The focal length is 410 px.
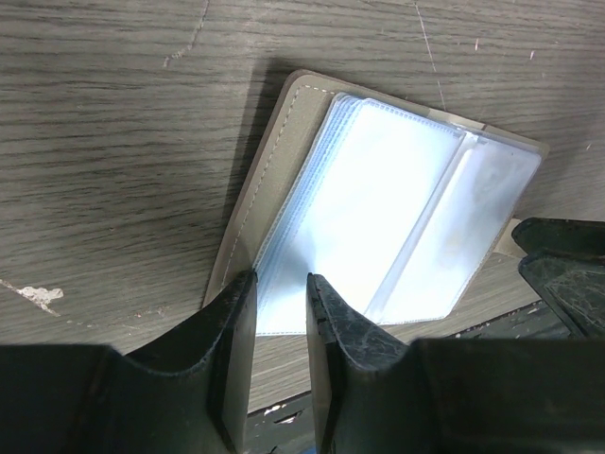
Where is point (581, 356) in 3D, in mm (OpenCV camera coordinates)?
(23, 11, 34)

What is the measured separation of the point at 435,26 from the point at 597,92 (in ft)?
0.404

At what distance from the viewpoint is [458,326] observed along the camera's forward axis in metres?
0.271

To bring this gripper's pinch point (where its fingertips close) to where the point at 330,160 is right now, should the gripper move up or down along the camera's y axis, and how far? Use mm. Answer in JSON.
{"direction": "up", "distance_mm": 40}

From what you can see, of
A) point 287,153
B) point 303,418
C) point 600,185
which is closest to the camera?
point 287,153

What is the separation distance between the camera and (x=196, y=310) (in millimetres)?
148

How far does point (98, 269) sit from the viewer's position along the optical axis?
119 mm

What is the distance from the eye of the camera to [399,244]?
0.569 ft

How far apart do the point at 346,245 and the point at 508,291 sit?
0.178 meters

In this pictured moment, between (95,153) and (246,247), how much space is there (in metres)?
0.056

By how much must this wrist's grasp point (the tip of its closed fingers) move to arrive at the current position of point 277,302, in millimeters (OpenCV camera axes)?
(-1, 10, 8)

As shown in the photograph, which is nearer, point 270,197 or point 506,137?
point 270,197

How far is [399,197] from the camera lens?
0.157m

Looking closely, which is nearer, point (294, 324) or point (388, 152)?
point (388, 152)

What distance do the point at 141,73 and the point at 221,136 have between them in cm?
2.8

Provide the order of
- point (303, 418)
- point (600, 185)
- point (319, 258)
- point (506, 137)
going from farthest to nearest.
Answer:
point (600, 185) → point (303, 418) → point (506, 137) → point (319, 258)

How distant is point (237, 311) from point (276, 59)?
0.069 meters

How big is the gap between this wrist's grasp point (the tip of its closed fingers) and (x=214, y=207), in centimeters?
3.8

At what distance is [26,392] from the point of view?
0.031 meters

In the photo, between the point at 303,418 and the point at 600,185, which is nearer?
the point at 303,418

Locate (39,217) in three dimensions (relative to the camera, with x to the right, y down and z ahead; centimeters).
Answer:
(-6.9, -0.3, 10.3)

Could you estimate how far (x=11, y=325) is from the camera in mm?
114

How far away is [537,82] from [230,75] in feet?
0.459

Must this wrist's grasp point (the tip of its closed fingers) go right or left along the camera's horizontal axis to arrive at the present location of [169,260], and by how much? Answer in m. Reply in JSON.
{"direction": "left", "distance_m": 0.034}

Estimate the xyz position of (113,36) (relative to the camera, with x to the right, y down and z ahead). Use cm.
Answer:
(-4.3, -4.4, 9.1)

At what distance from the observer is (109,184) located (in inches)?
4.25

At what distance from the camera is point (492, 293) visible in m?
0.270
